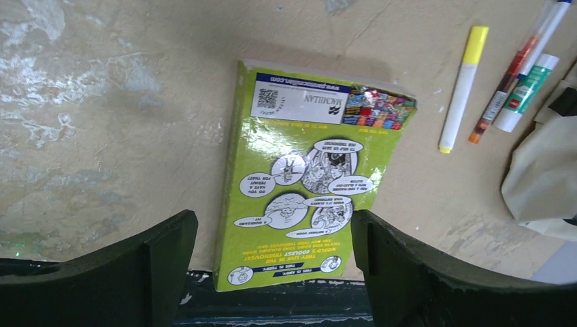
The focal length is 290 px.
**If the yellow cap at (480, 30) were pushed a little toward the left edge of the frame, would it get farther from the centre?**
no

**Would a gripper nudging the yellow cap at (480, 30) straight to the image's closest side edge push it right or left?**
right

